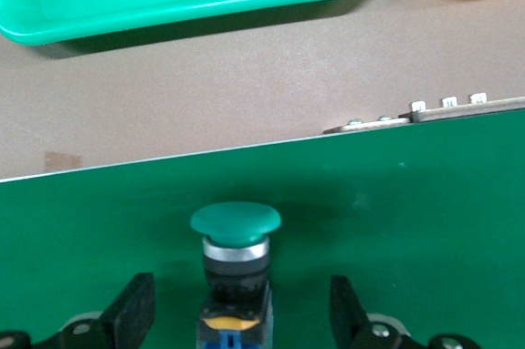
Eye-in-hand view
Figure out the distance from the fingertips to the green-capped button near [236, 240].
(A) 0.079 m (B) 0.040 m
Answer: (B) 0.040 m
